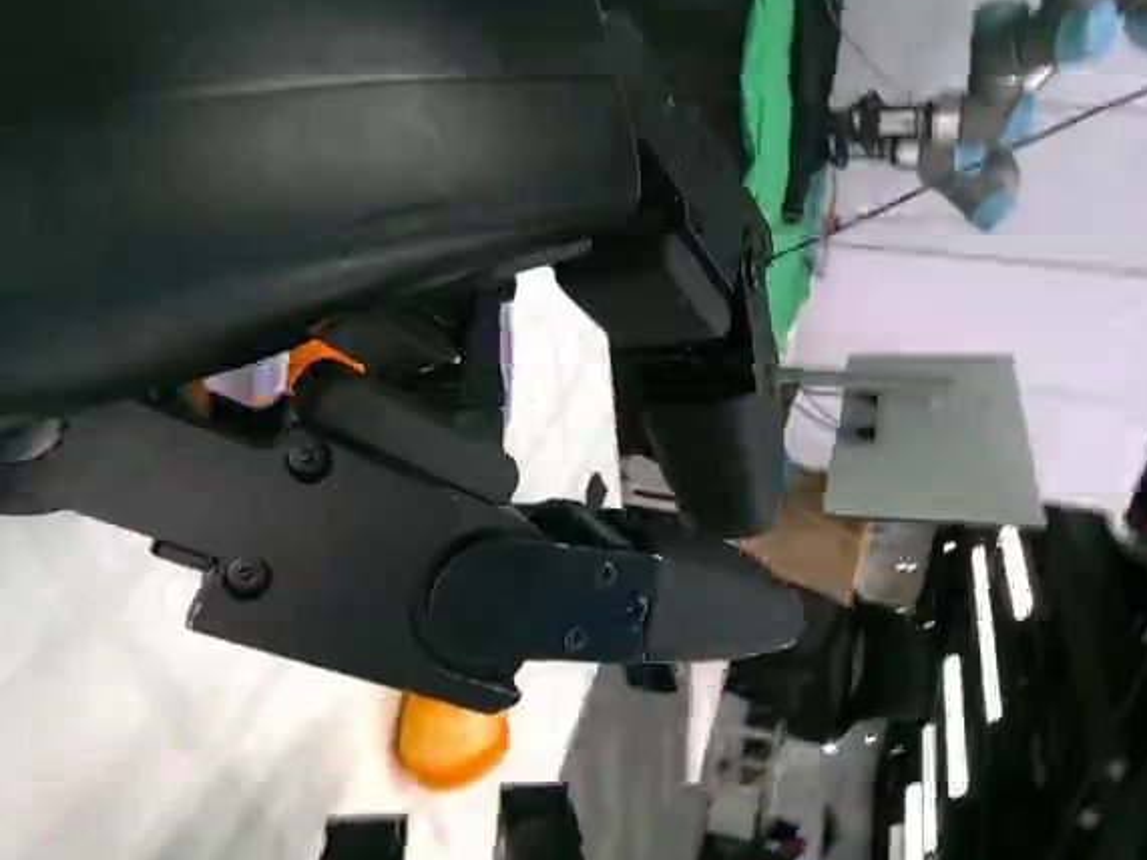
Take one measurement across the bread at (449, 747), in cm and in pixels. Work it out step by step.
Actual span ≈ 5.6 cm
Opposite edges: (394, 737), (503, 757)
Span in pixels = √((503 − 394)² + (757 − 737)²) = 111 px
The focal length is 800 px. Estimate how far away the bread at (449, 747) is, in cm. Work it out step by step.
Distance from the camera = focal length × actual span / span in pixels = 800 × 5.6 / 111 = 40.4 cm
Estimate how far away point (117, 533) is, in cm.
23.8
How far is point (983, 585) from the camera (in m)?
4.967
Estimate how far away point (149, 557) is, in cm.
25.1
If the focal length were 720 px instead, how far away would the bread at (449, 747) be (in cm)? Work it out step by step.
Distance from the camera = focal length × actual span / span in pixels = 720 × 5.6 / 111 = 36.3 cm
